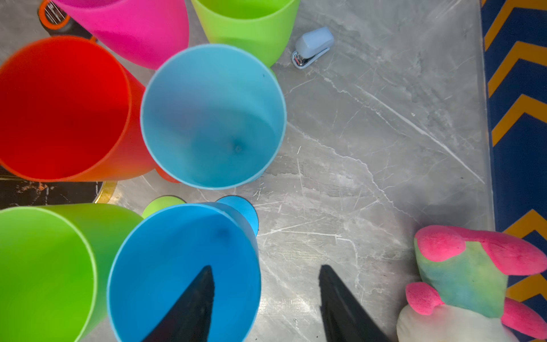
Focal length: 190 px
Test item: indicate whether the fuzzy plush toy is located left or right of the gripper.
From what I can see, right.

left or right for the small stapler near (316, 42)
Right!

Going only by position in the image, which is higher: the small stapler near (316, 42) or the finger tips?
The small stapler near (316, 42) is higher in the image.

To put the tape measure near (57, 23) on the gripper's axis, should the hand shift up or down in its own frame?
Go up.

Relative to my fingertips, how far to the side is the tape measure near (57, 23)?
From here, 281 mm left.

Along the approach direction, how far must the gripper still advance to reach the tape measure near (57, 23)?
241 mm forward.

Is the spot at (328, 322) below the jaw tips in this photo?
Yes.

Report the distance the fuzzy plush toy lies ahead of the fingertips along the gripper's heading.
Roughly 62 mm.

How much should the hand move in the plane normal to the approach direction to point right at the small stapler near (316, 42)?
Shift 63 mm right and 113 mm up.

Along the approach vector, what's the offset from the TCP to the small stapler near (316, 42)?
Around 240 mm to go.

